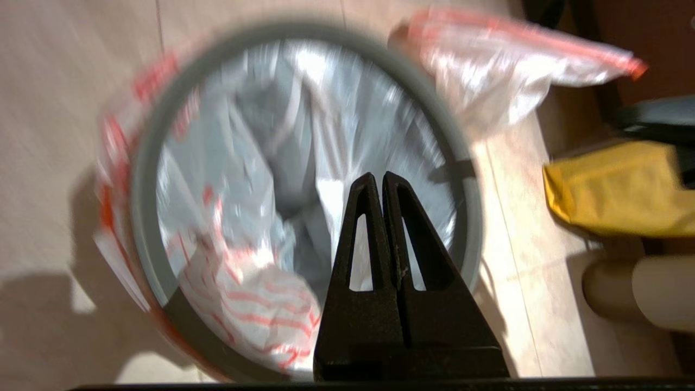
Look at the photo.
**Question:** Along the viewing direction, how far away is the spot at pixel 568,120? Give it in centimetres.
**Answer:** Roughly 90.7 cm

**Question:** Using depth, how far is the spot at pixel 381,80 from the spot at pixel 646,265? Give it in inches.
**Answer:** Roughly 29.7 in

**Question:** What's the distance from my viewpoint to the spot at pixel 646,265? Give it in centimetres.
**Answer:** Roughly 70.9 cm

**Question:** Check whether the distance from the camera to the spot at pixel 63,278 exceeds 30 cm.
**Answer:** Yes

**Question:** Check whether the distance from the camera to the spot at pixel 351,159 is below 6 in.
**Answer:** No

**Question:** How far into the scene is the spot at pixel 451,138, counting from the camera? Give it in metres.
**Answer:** Roughly 0.299 m

